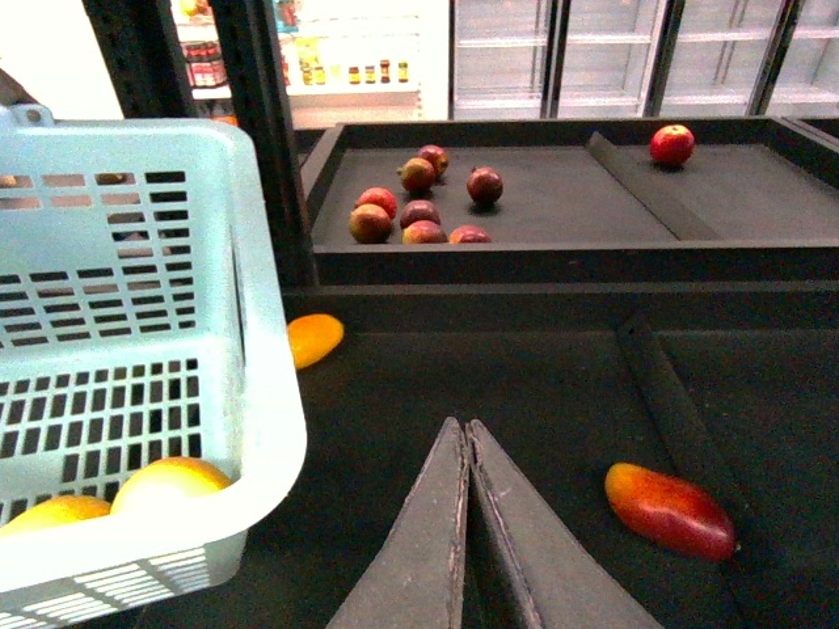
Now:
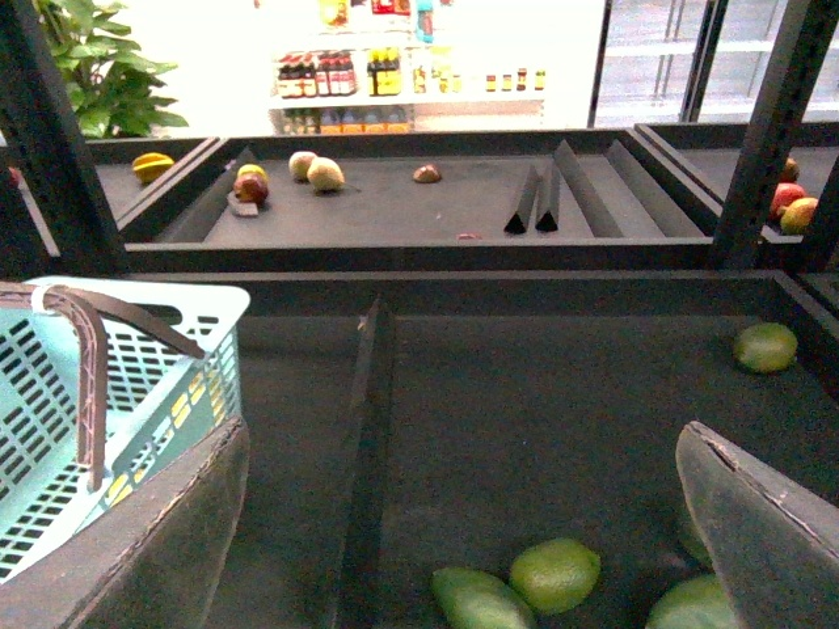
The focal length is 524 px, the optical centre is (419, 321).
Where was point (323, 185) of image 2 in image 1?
hidden
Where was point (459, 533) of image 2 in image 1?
hidden
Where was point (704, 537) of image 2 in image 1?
on the gripper
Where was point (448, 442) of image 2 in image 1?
hidden
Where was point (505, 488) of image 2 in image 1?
hidden
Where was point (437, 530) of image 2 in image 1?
hidden
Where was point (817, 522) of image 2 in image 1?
on the gripper
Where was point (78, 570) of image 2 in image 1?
on the gripper
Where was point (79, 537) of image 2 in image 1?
on the gripper
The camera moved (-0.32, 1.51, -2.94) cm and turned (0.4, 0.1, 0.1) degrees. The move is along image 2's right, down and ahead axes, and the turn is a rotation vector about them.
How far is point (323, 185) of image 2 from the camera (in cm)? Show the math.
Match in image 1: hidden, so can't triangulate
Estimated depth ~ 145.6 cm
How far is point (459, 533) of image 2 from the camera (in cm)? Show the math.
Match in image 1: hidden, so can't triangulate
Estimated depth ~ 53.0 cm
